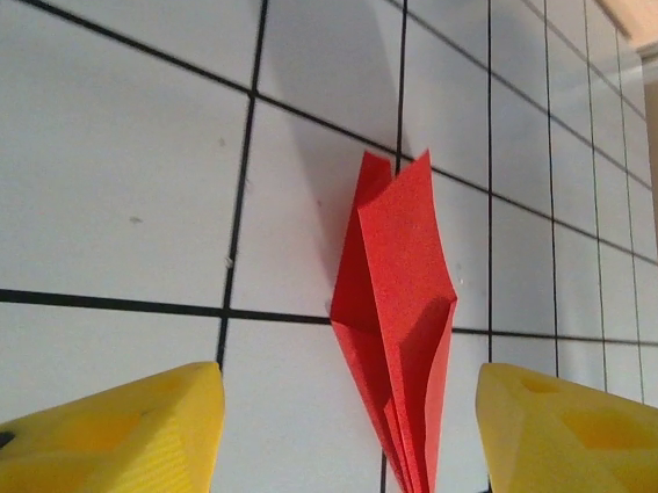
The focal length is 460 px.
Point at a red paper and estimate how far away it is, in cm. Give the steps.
Position in the image: (393, 304)
Opposite edges: (378, 436), (409, 166)
Apparent size = sqrt((409 - 378)**2 + (436 - 166)**2) = 272 px
Actual size ~ 13.9 cm
Distance = focal length * actual size / apparent size = 460 * 13.9 / 272 = 23.5 cm
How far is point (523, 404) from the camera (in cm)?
7.3
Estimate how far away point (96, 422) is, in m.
0.071
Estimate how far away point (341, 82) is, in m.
0.252
